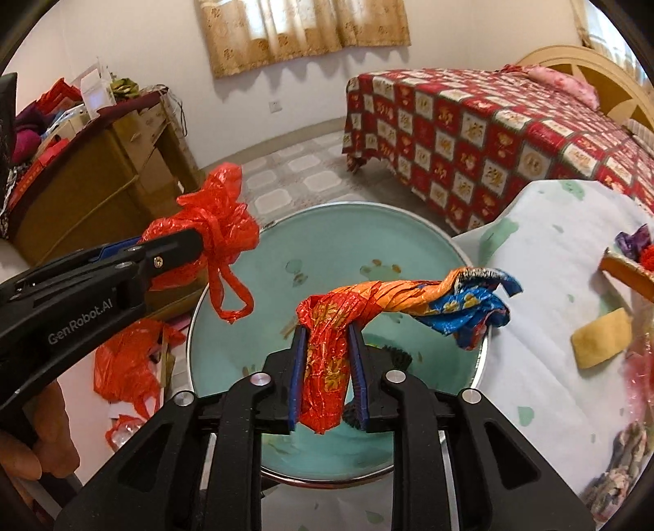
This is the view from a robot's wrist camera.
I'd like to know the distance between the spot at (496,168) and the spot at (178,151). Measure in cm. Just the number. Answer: 148
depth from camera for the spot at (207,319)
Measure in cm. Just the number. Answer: 19
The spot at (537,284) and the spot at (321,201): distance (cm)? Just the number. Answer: 117
